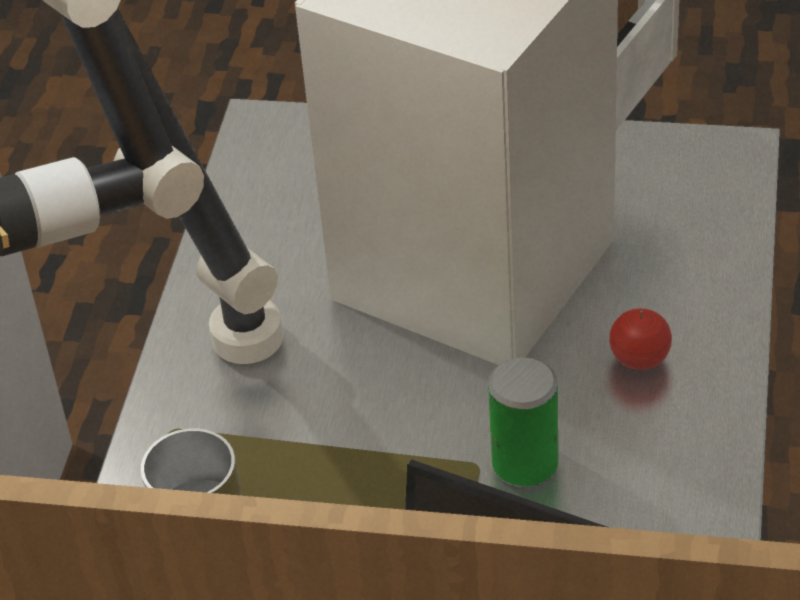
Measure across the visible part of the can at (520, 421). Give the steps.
Physical size ~ 6.4 cm
Opposite edges: (490, 422), (557, 421)
Size in the image = sqrt((557 - 490)**2 + (422 - 421)**2) = 67 px
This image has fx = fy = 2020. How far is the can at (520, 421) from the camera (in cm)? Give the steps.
Depth = focal length * physical size / size in the image = 2020 * 6.4 / 67 = 193.0 cm
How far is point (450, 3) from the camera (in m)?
1.899
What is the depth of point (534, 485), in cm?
197.6
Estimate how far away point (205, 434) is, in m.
1.956
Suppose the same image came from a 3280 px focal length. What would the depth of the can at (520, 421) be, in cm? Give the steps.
Depth = focal length * physical size / size in the image = 3280 * 6.4 / 67 = 313.3 cm
